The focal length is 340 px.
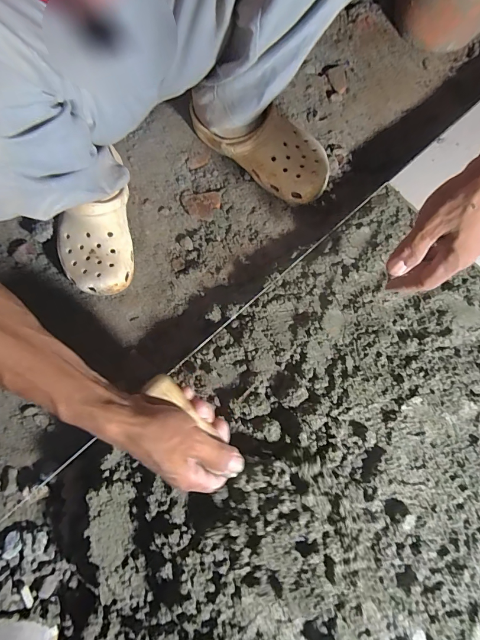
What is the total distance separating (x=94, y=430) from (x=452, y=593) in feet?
1.495

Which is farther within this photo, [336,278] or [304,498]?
[336,278]

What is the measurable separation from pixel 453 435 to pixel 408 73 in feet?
1.966

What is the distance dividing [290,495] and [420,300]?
313 mm

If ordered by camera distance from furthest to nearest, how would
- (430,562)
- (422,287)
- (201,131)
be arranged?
(201,131) → (430,562) → (422,287)

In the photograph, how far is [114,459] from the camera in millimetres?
438

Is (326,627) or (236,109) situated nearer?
(326,627)

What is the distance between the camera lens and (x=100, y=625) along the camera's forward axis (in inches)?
16.54

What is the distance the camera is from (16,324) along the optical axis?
0.312 m

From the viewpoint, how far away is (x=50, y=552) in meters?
0.465

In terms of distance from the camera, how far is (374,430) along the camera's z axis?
44.1 centimetres

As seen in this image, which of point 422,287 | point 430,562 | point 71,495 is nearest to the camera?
point 422,287

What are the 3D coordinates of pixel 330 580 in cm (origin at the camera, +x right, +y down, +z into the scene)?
(9.3, 26.7, 35.0)

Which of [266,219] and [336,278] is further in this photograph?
[266,219]

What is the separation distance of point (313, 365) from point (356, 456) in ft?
0.419

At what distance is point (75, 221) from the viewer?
0.507 m

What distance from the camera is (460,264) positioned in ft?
1.077

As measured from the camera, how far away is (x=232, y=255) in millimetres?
541

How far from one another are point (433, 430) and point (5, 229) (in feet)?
2.323

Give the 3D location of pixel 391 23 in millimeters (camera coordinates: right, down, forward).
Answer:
(272, -533, 615)

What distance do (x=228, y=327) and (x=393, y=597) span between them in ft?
1.260

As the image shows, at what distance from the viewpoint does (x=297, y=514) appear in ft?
1.205

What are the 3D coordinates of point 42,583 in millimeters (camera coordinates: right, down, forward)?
(-261, 348, 452)
